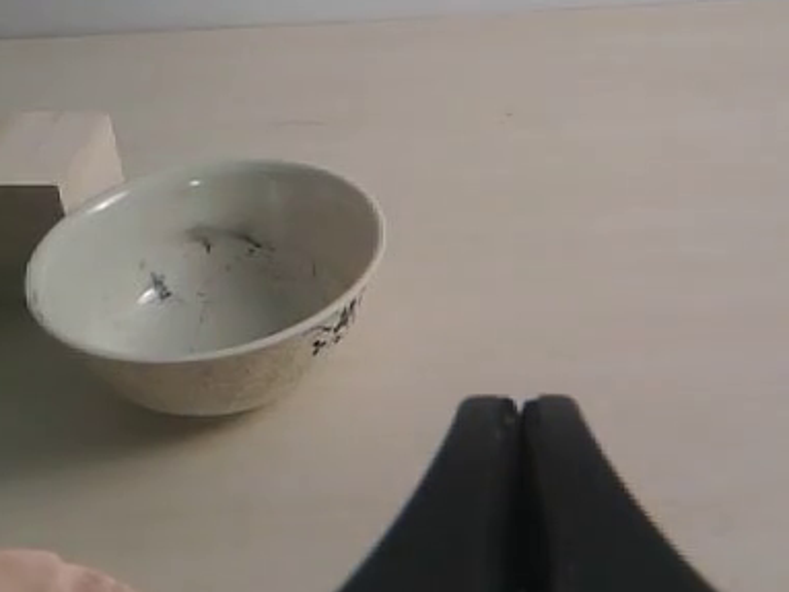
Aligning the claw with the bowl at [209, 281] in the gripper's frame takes 0.12 metres left and 0.11 metres down.
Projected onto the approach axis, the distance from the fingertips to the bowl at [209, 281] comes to 0.28 metres.
